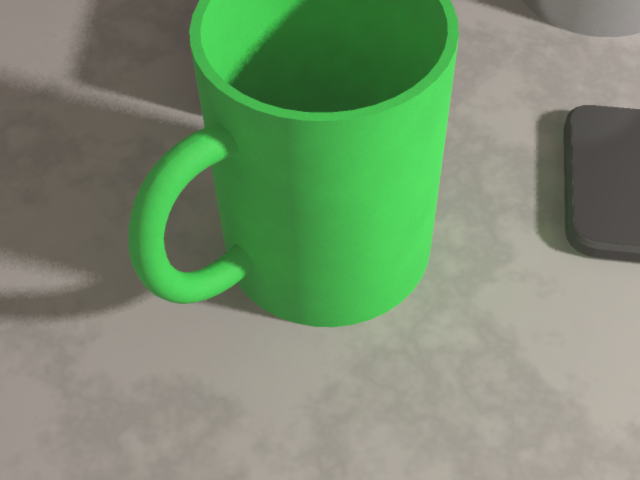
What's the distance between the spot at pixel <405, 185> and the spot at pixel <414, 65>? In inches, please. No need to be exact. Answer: 2 inches
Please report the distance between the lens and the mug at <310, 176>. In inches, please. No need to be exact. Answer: 10 inches
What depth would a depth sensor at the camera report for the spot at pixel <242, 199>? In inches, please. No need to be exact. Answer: 11 inches
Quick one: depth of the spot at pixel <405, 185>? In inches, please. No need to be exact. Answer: 10 inches
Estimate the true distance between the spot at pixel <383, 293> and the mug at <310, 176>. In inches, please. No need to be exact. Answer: 3 inches
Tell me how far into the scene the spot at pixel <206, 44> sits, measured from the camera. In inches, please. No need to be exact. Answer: 10 inches
